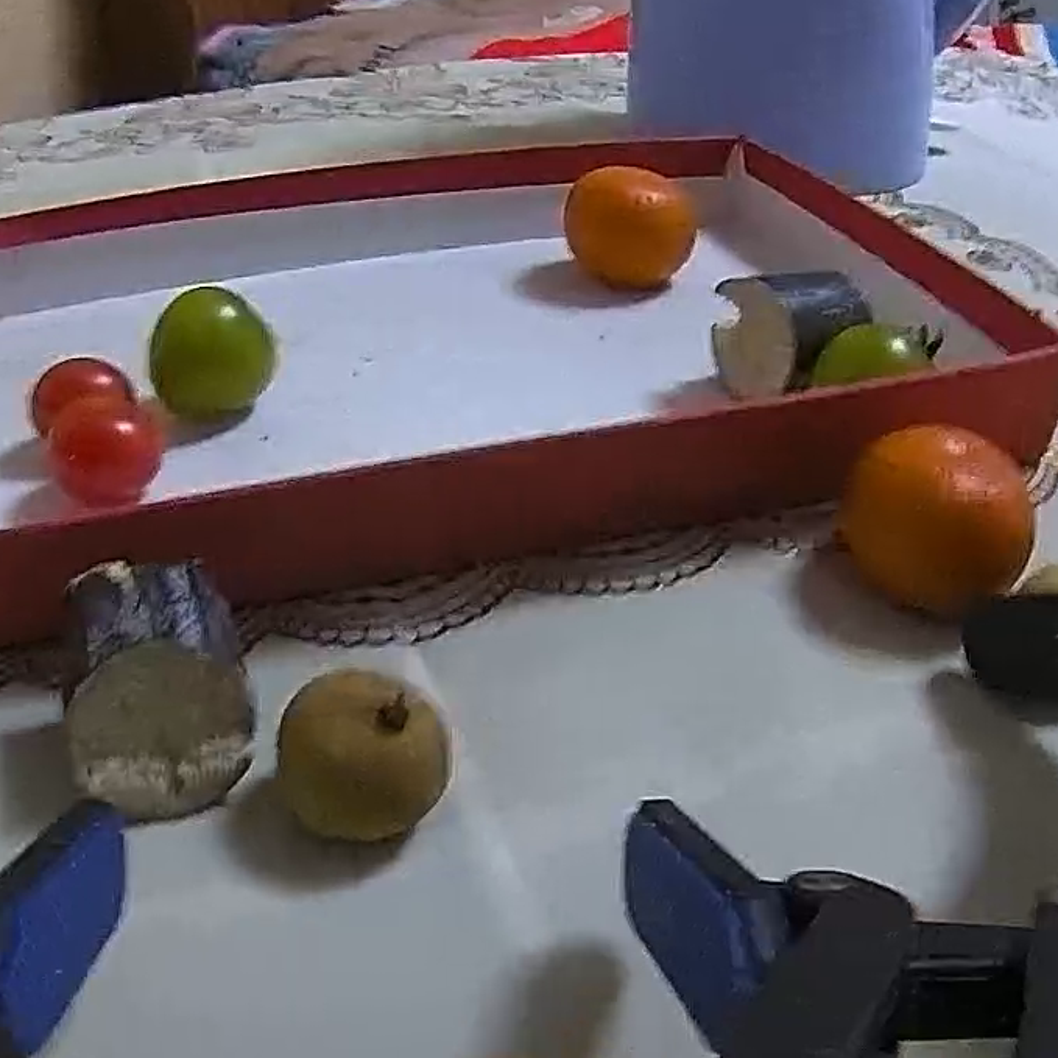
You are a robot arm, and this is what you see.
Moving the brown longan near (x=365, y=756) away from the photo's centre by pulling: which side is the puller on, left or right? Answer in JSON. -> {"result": "left"}
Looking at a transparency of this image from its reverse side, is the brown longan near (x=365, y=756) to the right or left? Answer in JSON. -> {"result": "right"}
